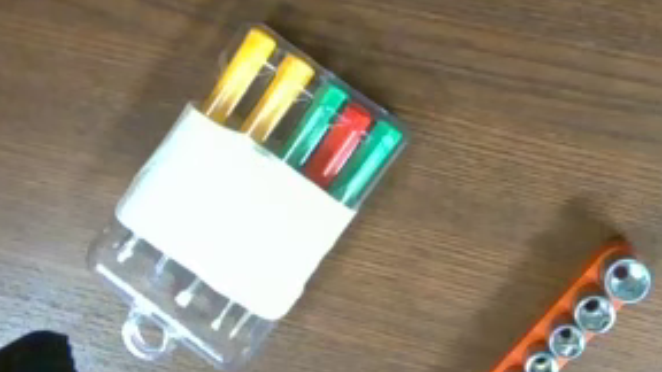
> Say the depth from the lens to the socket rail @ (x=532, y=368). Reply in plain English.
The socket rail @ (x=532, y=368) is at a depth of 26.8 centimeters.
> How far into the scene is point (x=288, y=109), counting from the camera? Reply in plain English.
The distance from the camera to point (x=288, y=109) is 26.5 centimeters.
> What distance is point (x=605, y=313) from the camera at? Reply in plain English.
Point (x=605, y=313) has a depth from the camera of 25.7 centimeters.
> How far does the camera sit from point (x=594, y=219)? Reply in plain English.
Point (x=594, y=219) sits 26.8 centimeters from the camera.
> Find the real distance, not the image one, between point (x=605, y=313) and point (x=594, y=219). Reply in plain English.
Measured in 3D, the distance from point (x=605, y=313) to point (x=594, y=219) is 3.4 centimeters.
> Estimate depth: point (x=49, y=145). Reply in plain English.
From where the picture was taken, point (x=49, y=145) is about 30.8 centimeters away.
